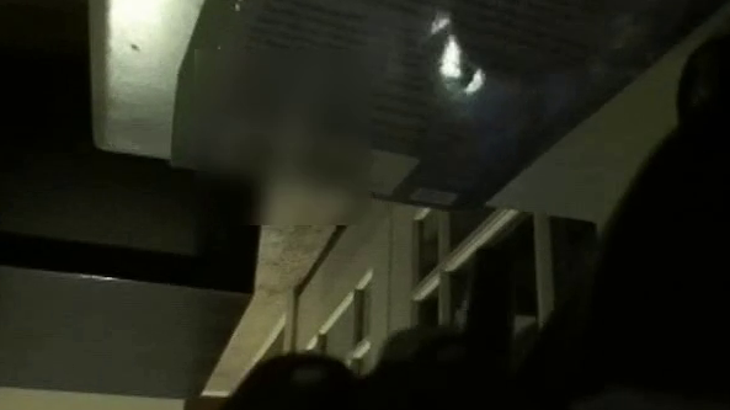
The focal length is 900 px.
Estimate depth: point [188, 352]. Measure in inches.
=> 72.1 in
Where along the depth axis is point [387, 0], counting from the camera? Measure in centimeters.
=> 20.6 cm
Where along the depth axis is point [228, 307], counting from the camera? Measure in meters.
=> 1.588 m
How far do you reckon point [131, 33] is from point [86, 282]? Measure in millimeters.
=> 1248 mm
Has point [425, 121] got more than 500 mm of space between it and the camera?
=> no
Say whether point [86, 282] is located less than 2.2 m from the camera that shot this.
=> yes
